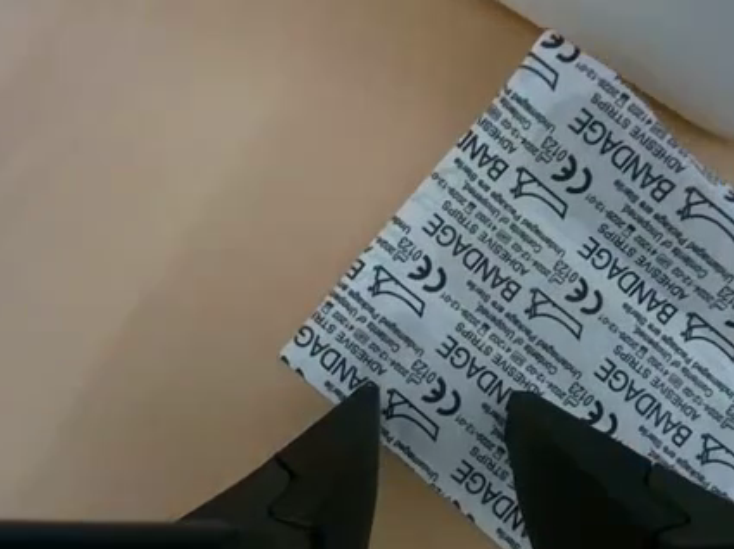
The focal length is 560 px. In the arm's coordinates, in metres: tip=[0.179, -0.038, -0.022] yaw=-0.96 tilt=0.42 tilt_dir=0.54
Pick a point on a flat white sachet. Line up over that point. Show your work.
Flat white sachet: at (612, 294)
Going straight down, the gripper lands at: (443, 413)
Offset right in the picture ≈ 0.031 m
Offset up in the picture ≈ 0.022 m
Picture right, in the arm's axes = (cos(yaw), sin(yaw)) = (cos(-0.96), sin(-0.96)) = (0.574, -0.819)
Picture up, in the arm's axes = (-sin(yaw), cos(yaw)) = (0.819, 0.574)
Move = offset right × picture right + offset up × picture up = 0.031 × (0.574, -0.819) + 0.022 × (0.819, 0.574) = (0.036, -0.013) m
New position = tip + move = (0.179, -0.038) + (0.036, -0.013) = (0.215, -0.051) m
Distance to move = √(0.036² + (-0.013)²) = 0.038 m
Lined up before moving (within 0.02 m)? 0.038 ≥ 0.02, so no
